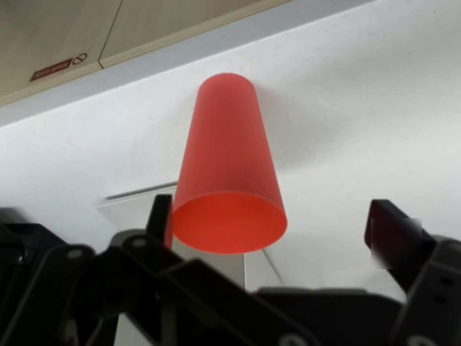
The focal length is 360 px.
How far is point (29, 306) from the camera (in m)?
0.09
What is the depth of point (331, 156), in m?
0.43
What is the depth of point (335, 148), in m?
0.41
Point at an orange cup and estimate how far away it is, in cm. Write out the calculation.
Location: (229, 215)
Opposite edges: (180, 175), (270, 154)
Apparent size = sqrt((270 - 180)^2 + (175 - 154)^2) = 92 px
Physical size ≈ 6.8 cm
Distance from the camera = focal length * physical size / apparent size = 360 * 6.8 / 92 = 26.6 cm
